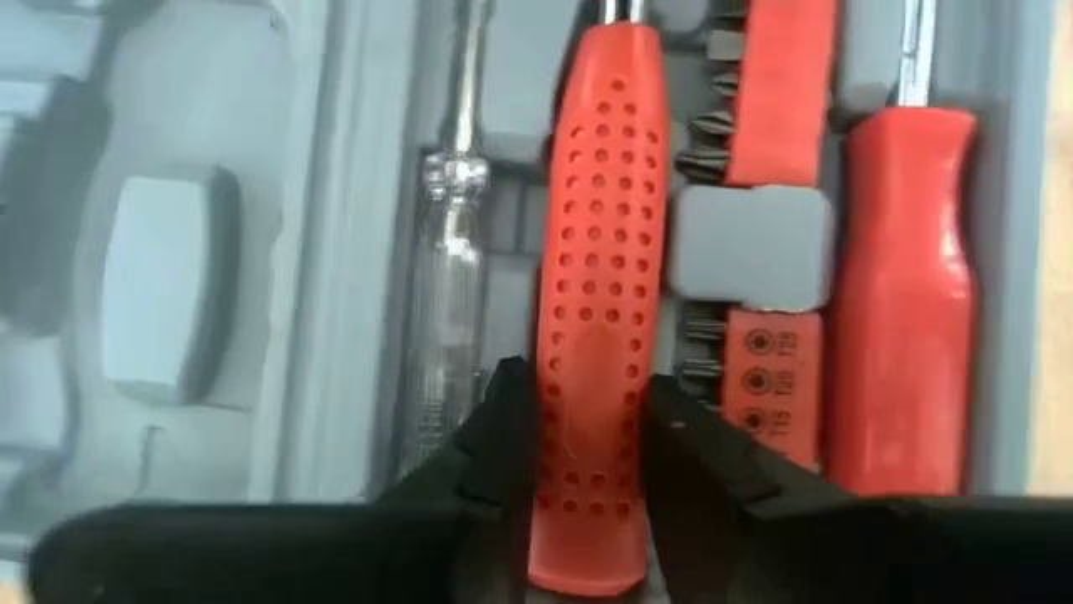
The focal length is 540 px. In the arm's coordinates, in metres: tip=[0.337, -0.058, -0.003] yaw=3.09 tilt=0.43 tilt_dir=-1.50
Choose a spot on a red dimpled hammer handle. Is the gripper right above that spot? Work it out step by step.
Red dimpled hammer handle: at (596, 286)
Going straight down, the gripper lands at: (591, 401)
Gap right in the picture ≈ 0.001 m
Gap up in the picture ≈ 0.022 m
Picture right, in the arm's axes = (cos(yaw), sin(yaw)) = (cos(3.09), sin(3.09)) = (-0.999, 0.052)
Picture up, in the arm's axes = (-sin(yaw), cos(yaw)) = (-0.052, -0.999)
Move = gap right × picture right + gap up × picture up = 0.001 × (-0.999, 0.052) + 0.022 × (-0.052, -0.999) = (-0.002, -0.022) m
Target = tip + move = (0.337, -0.058) + (-0.002, -0.022) = (0.335, -0.080) m
Length of the move = √((-0.002)² + (-0.022)²) = 0.022 m
Lined up (within 0.02 m)? 0.022 ≥ 0.02, so no
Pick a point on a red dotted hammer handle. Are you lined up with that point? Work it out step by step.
Red dotted hammer handle: at (599, 319)
Going straight down, the gripper lands at: (591, 401)
Gap right in the picture ≈ 0.001 m
Gap up in the picture ≈ 0.016 m
Picture right, in the arm's axes = (cos(yaw), sin(yaw)) = (cos(3.09), sin(3.09)) = (-0.999, 0.052)
Picture up, in the arm's axes = (-sin(yaw), cos(yaw)) = (-0.052, -0.999)
Move = gap right × picture right + gap up × picture up = 0.001 × (-0.999, 0.052) + 0.016 × (-0.052, -0.999) = (-0.002, -0.016) m
Target = tip + move = (0.337, -0.058) + (-0.002, -0.016) = (0.335, -0.074) m
Length of the move = √((-0.002)² + (-0.016)²) = 0.016 m
Lined up (within 0.02 m)? 0.016 < 0.02, so yes
